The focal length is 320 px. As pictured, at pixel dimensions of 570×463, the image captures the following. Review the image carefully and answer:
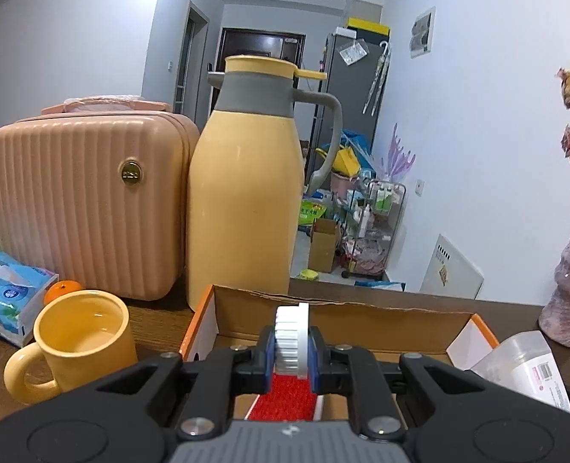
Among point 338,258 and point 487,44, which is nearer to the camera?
point 487,44

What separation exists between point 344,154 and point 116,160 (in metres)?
2.369

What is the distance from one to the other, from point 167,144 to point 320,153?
2517mm

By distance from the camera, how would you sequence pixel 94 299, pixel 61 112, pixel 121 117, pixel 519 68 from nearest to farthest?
1. pixel 94 299
2. pixel 121 117
3. pixel 61 112
4. pixel 519 68

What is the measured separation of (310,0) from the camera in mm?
3499

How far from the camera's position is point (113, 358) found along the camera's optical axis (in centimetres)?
22.5

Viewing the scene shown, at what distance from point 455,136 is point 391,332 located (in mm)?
1350

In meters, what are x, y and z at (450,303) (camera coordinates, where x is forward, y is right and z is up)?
(0.503, 0.294, -0.124)

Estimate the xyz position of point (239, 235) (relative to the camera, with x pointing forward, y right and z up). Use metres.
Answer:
(0.348, -0.050, -0.004)

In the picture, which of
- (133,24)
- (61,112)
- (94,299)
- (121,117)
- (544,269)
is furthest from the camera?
(133,24)

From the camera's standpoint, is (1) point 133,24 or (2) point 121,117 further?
(1) point 133,24

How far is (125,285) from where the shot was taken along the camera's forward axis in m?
0.364

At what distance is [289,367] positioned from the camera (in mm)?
125

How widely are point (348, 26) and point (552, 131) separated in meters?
2.467

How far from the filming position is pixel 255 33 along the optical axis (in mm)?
3928

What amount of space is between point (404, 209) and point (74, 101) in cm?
185.5

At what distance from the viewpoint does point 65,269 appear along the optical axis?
1.157 ft

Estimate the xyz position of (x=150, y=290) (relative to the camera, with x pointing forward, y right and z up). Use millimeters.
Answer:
(368, -168, -71)

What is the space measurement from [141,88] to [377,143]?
6.645ft

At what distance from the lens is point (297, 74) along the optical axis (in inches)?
12.79

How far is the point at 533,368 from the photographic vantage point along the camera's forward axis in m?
0.123

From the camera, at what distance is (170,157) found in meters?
0.322

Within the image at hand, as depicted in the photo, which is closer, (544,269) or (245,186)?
(245,186)
